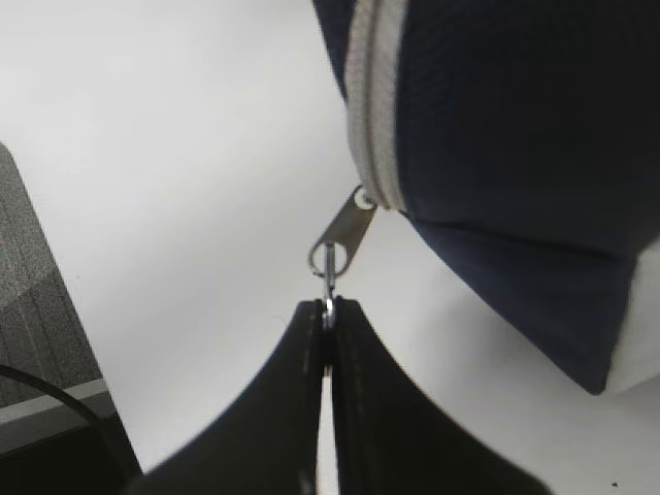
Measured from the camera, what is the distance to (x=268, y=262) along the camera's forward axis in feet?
0.810

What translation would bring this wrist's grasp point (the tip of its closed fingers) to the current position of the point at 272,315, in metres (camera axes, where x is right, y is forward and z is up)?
(-0.027, 0.116, -0.015)

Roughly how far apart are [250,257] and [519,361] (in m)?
0.130

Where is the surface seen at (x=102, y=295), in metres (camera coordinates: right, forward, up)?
(-0.118, 0.262, -0.034)

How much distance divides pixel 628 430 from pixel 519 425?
38mm

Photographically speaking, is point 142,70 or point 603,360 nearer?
point 603,360

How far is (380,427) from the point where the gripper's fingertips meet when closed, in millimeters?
52

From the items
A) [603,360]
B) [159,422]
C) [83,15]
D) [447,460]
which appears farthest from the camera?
[83,15]

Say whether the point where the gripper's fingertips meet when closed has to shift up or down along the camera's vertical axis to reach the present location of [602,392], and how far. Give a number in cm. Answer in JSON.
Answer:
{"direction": "down", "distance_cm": 3.6}

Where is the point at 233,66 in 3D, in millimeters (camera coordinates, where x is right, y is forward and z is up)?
(-57, 292, 93)

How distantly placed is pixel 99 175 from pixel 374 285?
17.1 centimetres

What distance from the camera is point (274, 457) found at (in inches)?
2.46

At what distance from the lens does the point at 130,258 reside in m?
0.266

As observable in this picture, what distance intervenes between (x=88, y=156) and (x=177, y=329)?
0.402 feet

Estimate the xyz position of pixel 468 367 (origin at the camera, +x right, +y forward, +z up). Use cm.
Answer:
(5.6, 20.9, -5.7)

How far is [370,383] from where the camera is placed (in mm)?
82

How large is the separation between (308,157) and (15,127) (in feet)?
0.631

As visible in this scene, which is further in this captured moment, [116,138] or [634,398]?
[116,138]

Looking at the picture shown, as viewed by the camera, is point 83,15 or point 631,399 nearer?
point 631,399

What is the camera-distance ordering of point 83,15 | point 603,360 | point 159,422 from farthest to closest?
1. point 83,15
2. point 159,422
3. point 603,360

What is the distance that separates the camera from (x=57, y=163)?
0.979ft

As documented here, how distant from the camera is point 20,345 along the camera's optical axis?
1.135 meters

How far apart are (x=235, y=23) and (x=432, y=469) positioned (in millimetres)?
294

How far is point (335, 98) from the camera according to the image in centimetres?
26.8

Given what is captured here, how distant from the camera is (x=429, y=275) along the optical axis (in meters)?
0.225

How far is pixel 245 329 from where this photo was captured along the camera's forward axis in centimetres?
23.8

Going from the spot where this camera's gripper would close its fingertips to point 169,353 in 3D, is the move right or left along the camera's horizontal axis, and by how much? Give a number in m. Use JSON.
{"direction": "left", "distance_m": 0.077}
